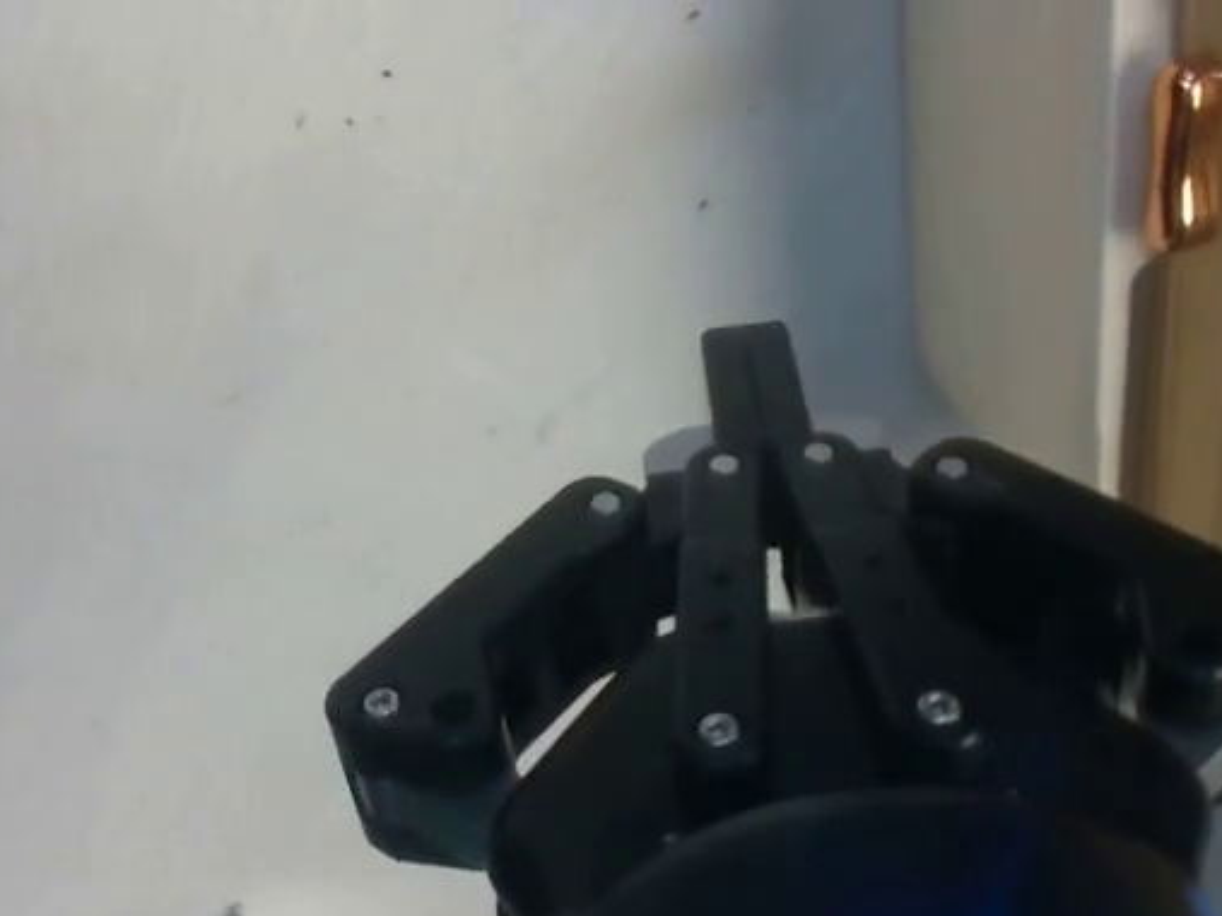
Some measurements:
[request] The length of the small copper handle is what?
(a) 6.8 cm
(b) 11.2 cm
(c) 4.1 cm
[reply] c
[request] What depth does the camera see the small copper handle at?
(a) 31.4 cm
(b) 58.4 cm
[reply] a
